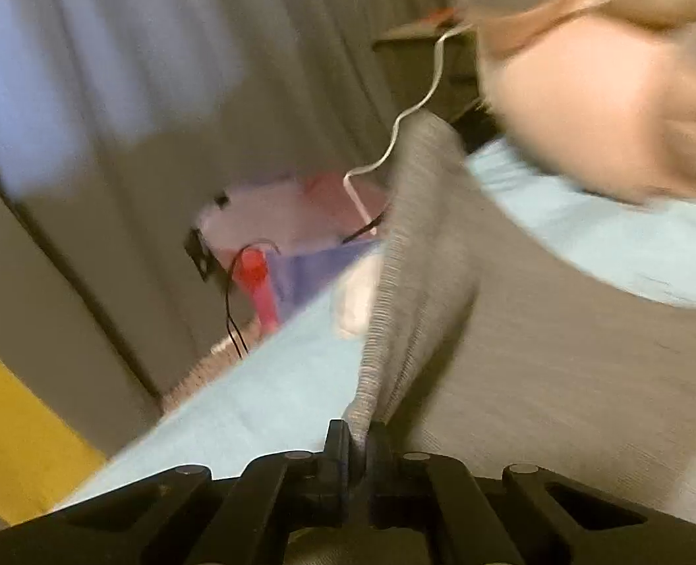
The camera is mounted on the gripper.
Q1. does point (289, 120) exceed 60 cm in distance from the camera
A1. yes

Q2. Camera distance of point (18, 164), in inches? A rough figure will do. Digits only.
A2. 32

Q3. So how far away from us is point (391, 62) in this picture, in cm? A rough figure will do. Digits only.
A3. 132

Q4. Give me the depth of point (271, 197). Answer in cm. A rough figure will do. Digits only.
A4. 114

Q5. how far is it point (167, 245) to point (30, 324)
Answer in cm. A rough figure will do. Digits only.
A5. 39

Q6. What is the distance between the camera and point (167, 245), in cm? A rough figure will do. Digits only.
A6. 113

